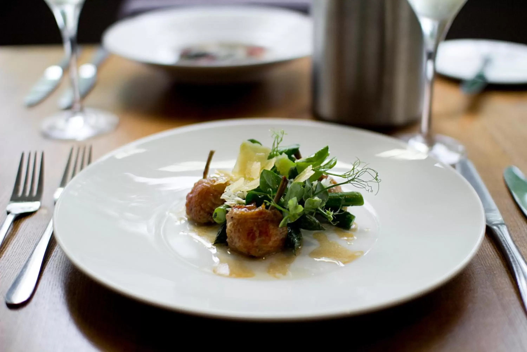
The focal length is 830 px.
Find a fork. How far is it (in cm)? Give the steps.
Position in the image: (38, 251)
Endpoints: (15, 304), (84, 147)
Size in the image = √((84 − 15)² + (304 − 147)²) = 171 px
Physical size ≈ 11.5 cm
Distance from the camera = focal length × physical size ÷ size in the image = 830 × 11.5 ÷ 171 = 55.8 cm
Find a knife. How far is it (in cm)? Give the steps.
Position in the image: (85, 78)
Endpoints: (62, 109), (105, 50)
Size in the image = √((105 − 62)² + (109 − 50)²) = 73 px
Physical size ≈ 8.7 cm
Distance from the camera = focal length × physical size ÷ size in the image = 830 × 8.7 ÷ 73 = 98.9 cm
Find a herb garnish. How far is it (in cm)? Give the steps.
Position in the image: (305, 190)
Endpoints: (217, 209), (380, 180)
Size in the image = √((380 − 217)² + (209 − 180)²) = 166 px
Physical size ≈ 11.8 cm
Distance from the camera = focal length × physical size ÷ size in the image = 830 × 11.8 ÷ 166 = 59.0 cm
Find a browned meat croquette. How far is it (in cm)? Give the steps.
Position in the image: (255, 230)
Endpoints: (226, 221), (285, 239)
Size in the image = √((285 − 226)² + (239 − 221)²) = 62 px
Physical size ≈ 4.1 cm
Distance from the camera = focal length × physical size ÷ size in the image = 830 × 4.1 ÷ 62 = 54.9 cm
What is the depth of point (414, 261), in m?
0.543
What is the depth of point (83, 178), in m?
0.639
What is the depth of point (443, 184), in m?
0.632
